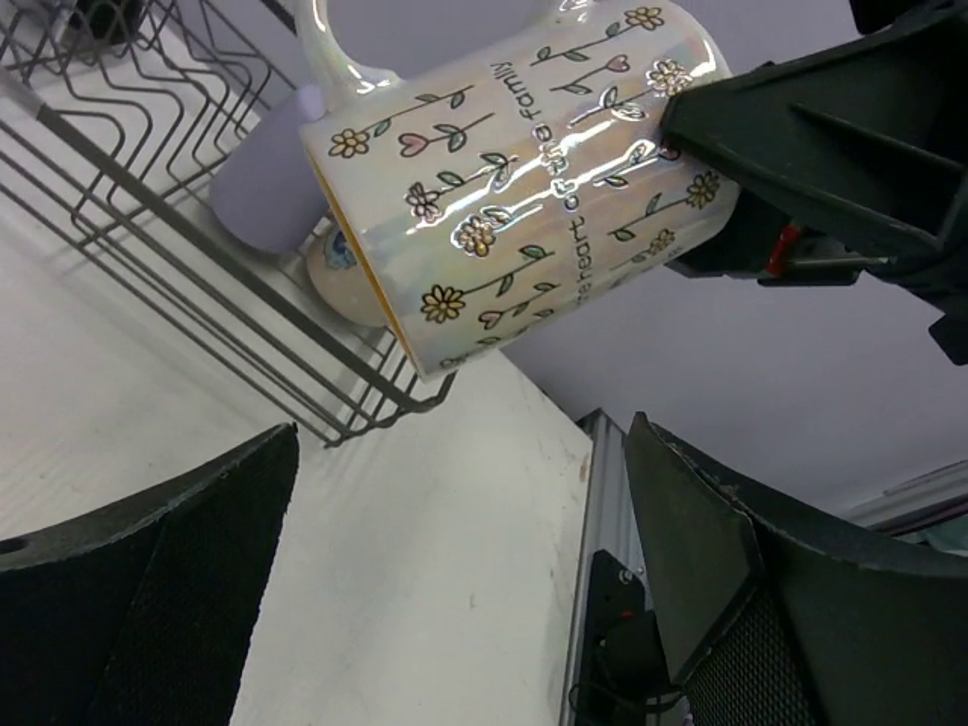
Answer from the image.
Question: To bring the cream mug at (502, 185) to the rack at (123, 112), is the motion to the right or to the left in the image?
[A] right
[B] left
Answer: [B] left

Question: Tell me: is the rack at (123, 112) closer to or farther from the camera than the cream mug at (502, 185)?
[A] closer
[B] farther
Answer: [B] farther

